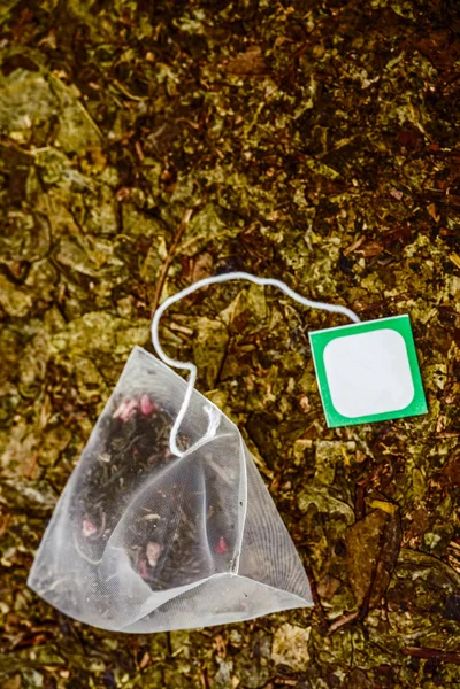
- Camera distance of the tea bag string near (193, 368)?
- approx. 19.0 centimetres
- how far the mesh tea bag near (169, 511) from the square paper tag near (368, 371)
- approx. 5.3 centimetres
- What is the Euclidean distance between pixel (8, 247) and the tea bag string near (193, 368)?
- approx. 5.2 centimetres
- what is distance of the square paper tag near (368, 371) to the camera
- approx. 19.6 centimetres
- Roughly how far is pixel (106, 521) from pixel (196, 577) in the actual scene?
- approx. 2.2 centimetres
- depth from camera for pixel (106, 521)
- approx. 18.6 centimetres
